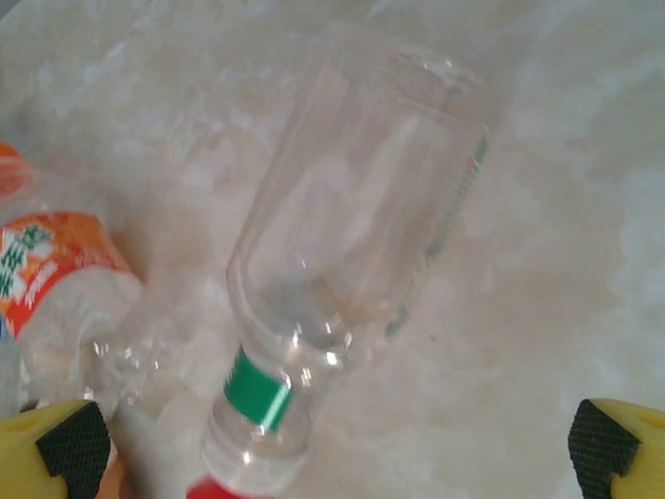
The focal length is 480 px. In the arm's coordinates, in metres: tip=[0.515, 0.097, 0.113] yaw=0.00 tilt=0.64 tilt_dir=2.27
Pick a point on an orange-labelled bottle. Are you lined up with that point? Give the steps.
Orange-labelled bottle: at (51, 268)
Where the gripper would land if lowered vertically: (451, 339)
Offset right in the image ≈ -0.154 m
Offset up in the image ≈ 0.028 m
Image right, in the arm's axes = (cos(yaw), sin(yaw)) = (cos(0.00), sin(0.00)) = (1.000, 0.000)
Image up, in the arm's axes = (-sin(yaw), cos(yaw)) = (0.000, 1.000)
Move = offset right × image right + offset up × image up = -0.154 × (1.000, 0.000) + 0.028 × (0.000, 1.000) = (-0.154, 0.028) m
Goal = tip + move = (0.515, 0.097) + (-0.154, 0.028) = (0.361, 0.125) m
Distance to move = √((-0.154)² + 0.028²) = 0.157 m
Lined up (within 0.02 m)? 0.157 ≥ 0.02, so no
